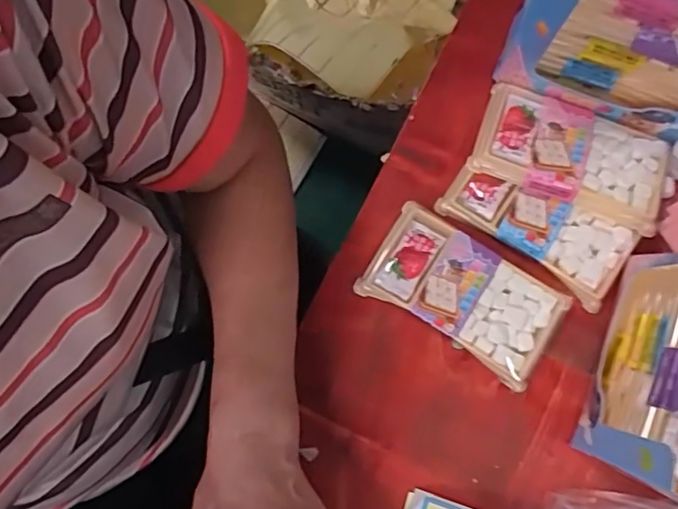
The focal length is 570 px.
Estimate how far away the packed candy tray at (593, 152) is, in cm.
41.8
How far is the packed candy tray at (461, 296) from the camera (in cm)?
40.6
